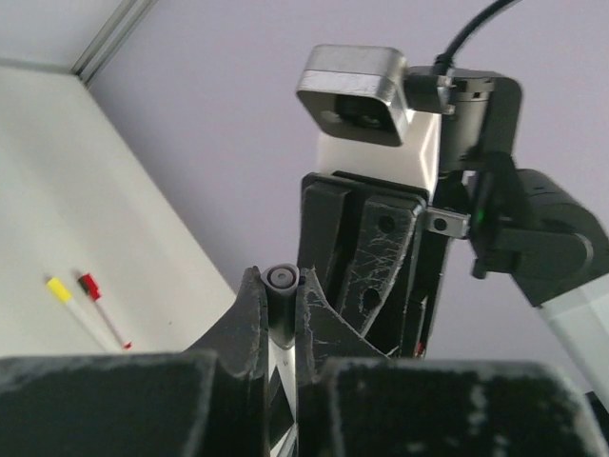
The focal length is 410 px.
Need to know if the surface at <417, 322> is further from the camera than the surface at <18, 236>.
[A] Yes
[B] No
B
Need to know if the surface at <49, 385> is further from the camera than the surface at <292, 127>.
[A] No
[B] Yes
A
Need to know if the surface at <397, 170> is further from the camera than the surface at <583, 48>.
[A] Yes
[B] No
B
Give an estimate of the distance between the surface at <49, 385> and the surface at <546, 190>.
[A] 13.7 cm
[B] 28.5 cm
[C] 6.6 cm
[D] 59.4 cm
B
